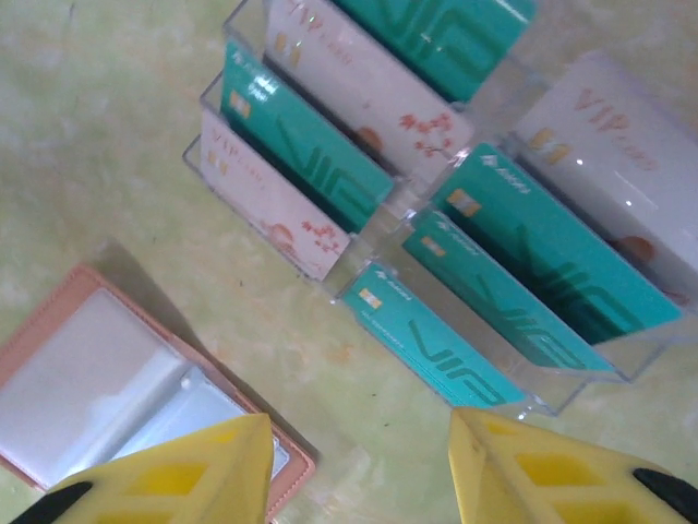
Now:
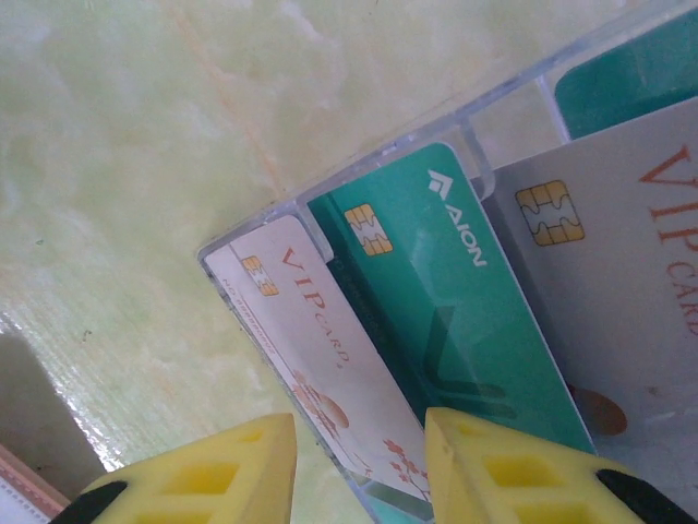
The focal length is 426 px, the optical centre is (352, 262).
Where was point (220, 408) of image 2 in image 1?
[234, 266]
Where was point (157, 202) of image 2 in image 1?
[172, 161]
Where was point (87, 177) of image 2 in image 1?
[138, 159]
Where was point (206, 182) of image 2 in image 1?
[194, 143]
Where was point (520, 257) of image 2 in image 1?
[293, 78]
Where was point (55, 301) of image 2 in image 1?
[136, 226]
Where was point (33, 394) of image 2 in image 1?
[136, 279]
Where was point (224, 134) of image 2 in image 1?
[196, 116]
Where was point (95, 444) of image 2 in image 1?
[172, 302]
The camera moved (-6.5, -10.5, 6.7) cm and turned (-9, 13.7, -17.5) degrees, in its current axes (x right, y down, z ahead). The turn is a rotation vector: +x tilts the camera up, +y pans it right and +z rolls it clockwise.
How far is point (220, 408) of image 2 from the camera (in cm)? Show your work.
Same point in image 1: (234, 266)
Lens distortion: small
Corrected for the turn = (234, 266) rotated by (9, -13.7, 17.5) degrees = (128, 139)
Parallax in y = 139 − 408 = -269 px
Pixels from centre = 139 − 262 = -123 px
Depth = (focal length × move down − pixels from centre × move ahead) ÷ parallax = (426 × (-10.5) − (-123) × 6.7) ÷ (-269) = (-4473 − (-824.1)) ÷ (-269) = -3648.9 ÷ (-269) = 13.6 cm
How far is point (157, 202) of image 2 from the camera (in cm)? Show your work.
Same point in image 1: (172, 161)
Lens distortion: small
Corrected for the turn = (172, 161) rotated by (9, -13.7, 17.5) degrees = (81, -12)
Parallax in y = -12 − 202 = -214 px
Pixels from centre = -12 − 262 = -274 px
Depth = (focal length × move down − pixels from centre × move ahead) ÷ parallax = (426 × (-10.5) − (-274) × 6.7) ÷ (-214) = (-4473 − (-1835.8)) ÷ (-214) = -2637.2 ÷ (-214) = 12.3 cm
